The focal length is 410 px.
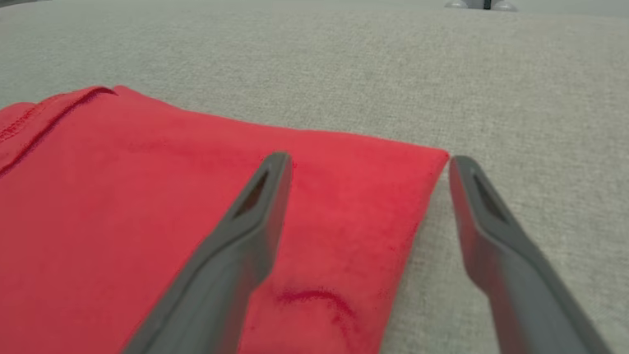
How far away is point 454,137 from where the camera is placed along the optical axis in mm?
188

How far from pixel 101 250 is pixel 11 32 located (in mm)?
391

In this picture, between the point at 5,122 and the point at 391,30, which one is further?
the point at 391,30

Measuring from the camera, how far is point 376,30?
0.290m

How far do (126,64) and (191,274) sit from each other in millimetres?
280

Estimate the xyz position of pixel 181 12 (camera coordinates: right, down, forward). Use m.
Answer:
(-0.125, -0.156, 0.388)

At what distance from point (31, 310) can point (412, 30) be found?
0.261 m

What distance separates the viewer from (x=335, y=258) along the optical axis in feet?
0.415

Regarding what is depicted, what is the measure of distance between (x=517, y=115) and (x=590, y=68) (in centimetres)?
7.0

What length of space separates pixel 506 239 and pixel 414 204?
62 millimetres

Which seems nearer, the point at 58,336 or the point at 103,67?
the point at 58,336

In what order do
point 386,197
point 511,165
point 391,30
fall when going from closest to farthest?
1. point 386,197
2. point 511,165
3. point 391,30

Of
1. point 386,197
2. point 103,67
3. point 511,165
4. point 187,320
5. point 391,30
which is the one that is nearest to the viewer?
point 187,320

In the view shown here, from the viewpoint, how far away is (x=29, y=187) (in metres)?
0.183

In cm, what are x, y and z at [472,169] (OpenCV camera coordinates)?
(3.8, -0.2, 9.3)

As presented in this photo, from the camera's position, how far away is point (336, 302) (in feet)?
0.395

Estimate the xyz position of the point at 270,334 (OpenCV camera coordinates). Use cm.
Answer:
(-1.2, 4.5, 12.1)

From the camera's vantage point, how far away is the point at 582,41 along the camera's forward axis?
237 millimetres

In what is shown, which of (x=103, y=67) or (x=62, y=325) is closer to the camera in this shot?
(x=62, y=325)

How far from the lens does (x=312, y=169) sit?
153 millimetres

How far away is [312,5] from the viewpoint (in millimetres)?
353

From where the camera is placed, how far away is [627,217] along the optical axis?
14.1 cm

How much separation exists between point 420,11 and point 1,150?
0.283 m
